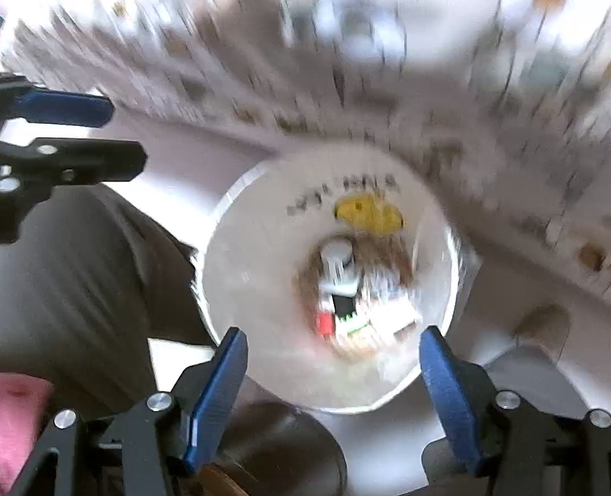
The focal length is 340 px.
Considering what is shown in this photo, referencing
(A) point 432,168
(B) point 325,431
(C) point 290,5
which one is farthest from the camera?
(B) point 325,431

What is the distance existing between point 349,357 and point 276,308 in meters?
0.137

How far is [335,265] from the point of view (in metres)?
0.522

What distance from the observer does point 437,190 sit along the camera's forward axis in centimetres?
30.0

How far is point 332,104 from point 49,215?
0.808 feet

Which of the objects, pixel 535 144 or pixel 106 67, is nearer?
pixel 535 144

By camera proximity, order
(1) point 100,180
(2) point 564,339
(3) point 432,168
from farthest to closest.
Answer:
1. (2) point 564,339
2. (3) point 432,168
3. (1) point 100,180

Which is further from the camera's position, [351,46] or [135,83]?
[135,83]

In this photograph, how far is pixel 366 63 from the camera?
15.1 centimetres

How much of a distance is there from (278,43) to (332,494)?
55.2cm

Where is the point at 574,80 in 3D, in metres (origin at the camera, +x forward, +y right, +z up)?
(0.087, 0.100, 0.065)

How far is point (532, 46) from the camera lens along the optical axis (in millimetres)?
91

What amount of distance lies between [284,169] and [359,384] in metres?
0.246

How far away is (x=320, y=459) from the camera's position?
443mm

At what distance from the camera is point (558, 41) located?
8.2 centimetres

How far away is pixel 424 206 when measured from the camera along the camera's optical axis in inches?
12.28

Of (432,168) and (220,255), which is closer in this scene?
(432,168)

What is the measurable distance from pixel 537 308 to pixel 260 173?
474 millimetres

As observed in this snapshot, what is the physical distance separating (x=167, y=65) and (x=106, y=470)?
0.298m

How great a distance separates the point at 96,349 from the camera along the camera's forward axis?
23.6 cm

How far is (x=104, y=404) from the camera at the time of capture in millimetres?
227

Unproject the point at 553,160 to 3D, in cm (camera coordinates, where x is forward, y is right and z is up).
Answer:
(13.4, 12.3, 4.5)

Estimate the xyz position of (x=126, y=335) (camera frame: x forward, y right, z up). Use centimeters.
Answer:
(27.5, -16.5, -7.9)
